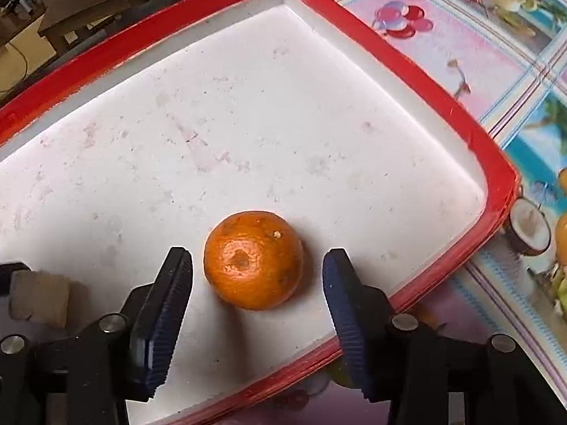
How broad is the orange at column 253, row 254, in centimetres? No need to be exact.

4cm

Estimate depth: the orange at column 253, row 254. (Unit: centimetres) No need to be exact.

12cm

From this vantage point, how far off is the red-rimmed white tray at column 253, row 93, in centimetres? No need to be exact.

19cm

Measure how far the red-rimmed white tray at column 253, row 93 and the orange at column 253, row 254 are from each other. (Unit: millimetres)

104mm

